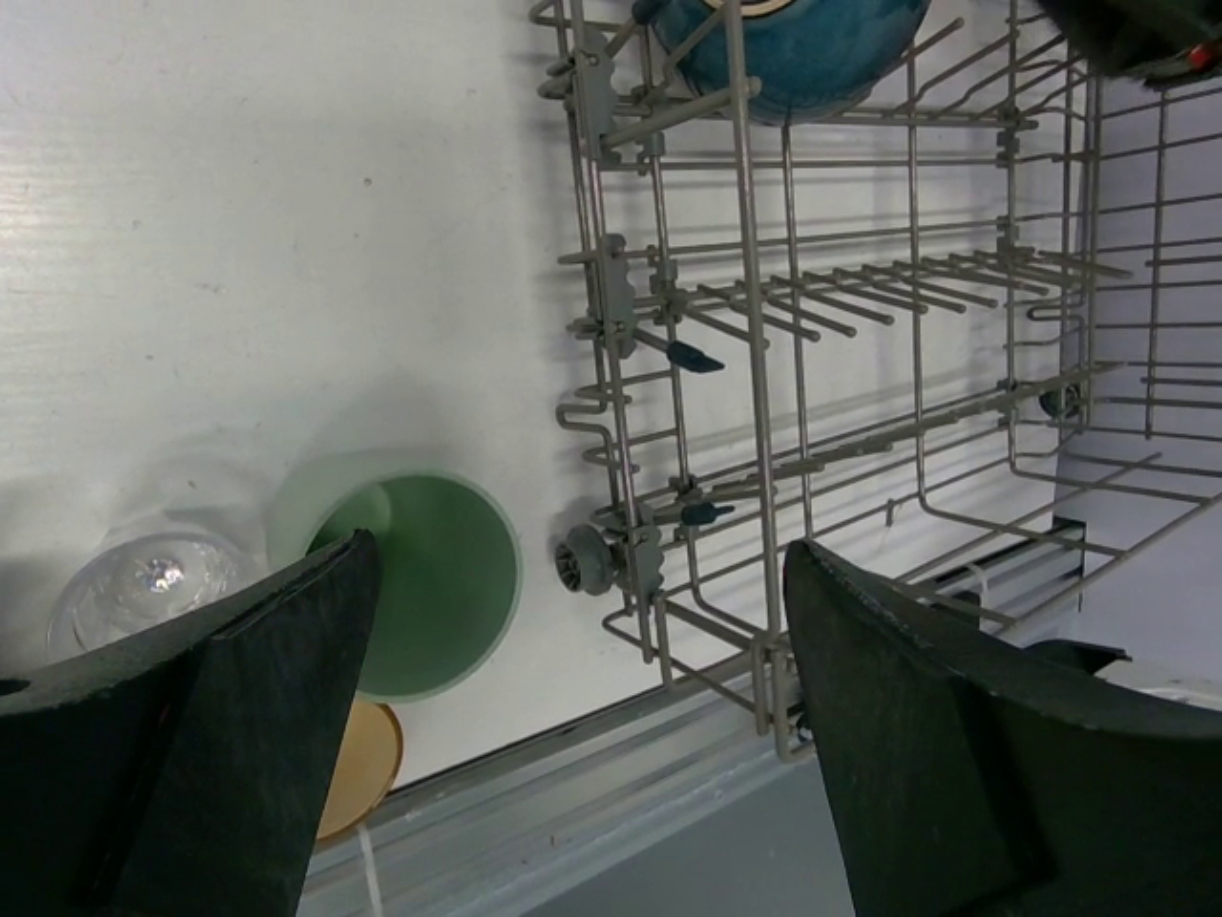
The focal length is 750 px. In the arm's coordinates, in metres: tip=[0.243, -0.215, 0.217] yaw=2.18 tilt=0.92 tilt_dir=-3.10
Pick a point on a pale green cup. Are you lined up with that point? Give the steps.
Pale green cup: pixel (447, 545)
Going straight down, the gripper lands at: (317, 444)
Gap right in the picture ≈ 0.034 m
Gap up in the picture ≈ -0.036 m
Picture right, in the arm's axes = (cos(yaw), sin(yaw)) = (cos(2.18), sin(2.18)) = (-0.572, 0.820)
Picture up, in the arm's axes = (-sin(yaw), cos(yaw)) = (-0.820, -0.572)
Move = gap right × picture right + gap up × picture up = 0.034 × (-0.572, 0.820) + (-0.036) × (-0.820, -0.572) = (0.010, 0.048) m
New position = tip + move = (0.243, -0.215) + (0.010, 0.048) = (0.253, -0.167) m
Length of the move = √(0.010² + 0.048²) = 0.049 m
Lined up (within 0.02 m)? 0.049 ≥ 0.02, so no
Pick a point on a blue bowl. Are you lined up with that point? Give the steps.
Blue bowl: pixel (821, 52)
Going straight down, the gripper lands at: (317, 444)
Gap right in the picture ≈ 0.163 m
Gap up in the picture ≈ 0.155 m
Picture right, in the arm's axes = (cos(yaw), sin(yaw)) = (cos(2.18), sin(2.18)) = (-0.572, 0.820)
Picture up, in the arm's axes = (-sin(yaw), cos(yaw)) = (-0.820, -0.572)
Move = gap right × picture right + gap up × picture up = 0.163 × (-0.572, 0.820) + 0.155 × (-0.820, -0.572) = (-0.220, 0.045) m
New position = tip + move = (0.243, -0.215) + (-0.220, 0.045) = (0.023, -0.170) m
Length of the move = √((-0.220)² + 0.045²) = 0.225 m
Lined up (within 0.02 m)? 0.225 ≥ 0.02, so no
